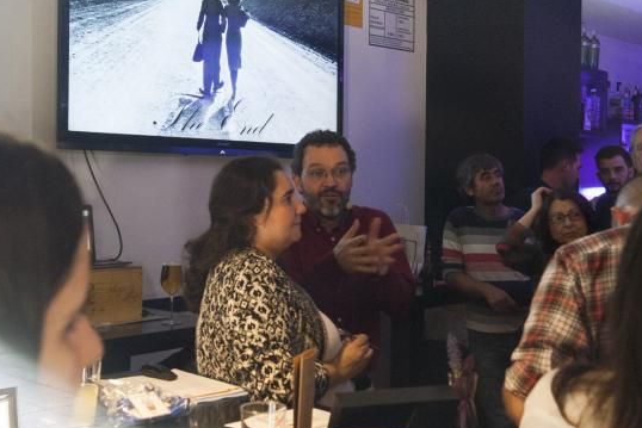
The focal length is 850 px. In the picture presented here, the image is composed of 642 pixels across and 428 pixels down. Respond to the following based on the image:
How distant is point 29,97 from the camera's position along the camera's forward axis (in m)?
0.23

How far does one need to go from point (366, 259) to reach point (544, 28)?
129 inches

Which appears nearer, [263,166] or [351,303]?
[263,166]

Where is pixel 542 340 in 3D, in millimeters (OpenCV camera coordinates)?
(459, 262, 1781)

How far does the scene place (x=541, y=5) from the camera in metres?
4.80

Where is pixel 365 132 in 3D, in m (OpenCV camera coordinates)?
(0.25, -0.45, 4.66)

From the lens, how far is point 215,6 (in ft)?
11.4

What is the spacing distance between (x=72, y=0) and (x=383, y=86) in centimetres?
231

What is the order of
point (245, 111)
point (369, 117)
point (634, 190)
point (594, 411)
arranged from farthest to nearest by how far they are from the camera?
point (369, 117) → point (245, 111) → point (634, 190) → point (594, 411)

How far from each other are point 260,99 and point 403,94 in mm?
1376

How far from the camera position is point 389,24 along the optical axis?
477 centimetres

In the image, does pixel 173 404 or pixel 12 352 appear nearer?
pixel 12 352

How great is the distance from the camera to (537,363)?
1.77 metres

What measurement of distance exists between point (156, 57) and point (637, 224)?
7.62 feet

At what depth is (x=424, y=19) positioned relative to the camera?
5.04m

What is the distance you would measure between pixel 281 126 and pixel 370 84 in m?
0.94

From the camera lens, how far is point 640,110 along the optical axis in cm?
690

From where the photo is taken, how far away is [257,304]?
1814 millimetres

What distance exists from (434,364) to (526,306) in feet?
2.88

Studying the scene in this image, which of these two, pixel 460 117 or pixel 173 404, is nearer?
pixel 173 404

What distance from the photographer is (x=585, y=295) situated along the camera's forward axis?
5.84ft

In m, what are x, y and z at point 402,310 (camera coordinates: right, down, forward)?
(0.25, 0.30, 2.65)

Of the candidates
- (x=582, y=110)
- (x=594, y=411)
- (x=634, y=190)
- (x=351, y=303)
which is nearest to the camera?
(x=594, y=411)
